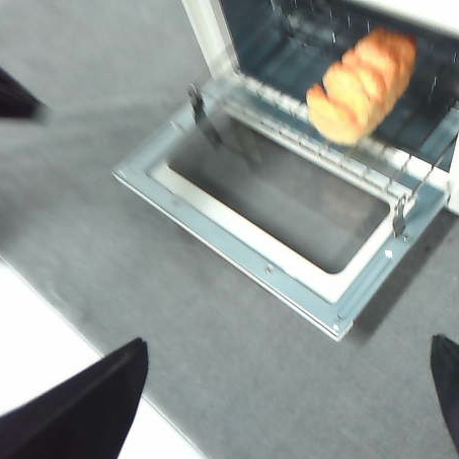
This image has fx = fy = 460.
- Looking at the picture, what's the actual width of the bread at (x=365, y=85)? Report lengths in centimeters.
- 5.8 cm
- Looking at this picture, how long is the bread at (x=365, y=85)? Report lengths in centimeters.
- 10.9 cm
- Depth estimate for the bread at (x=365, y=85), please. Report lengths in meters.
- 0.370 m
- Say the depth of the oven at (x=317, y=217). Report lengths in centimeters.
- 45.8 cm
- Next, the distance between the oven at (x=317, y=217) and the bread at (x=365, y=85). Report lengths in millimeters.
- 139 mm
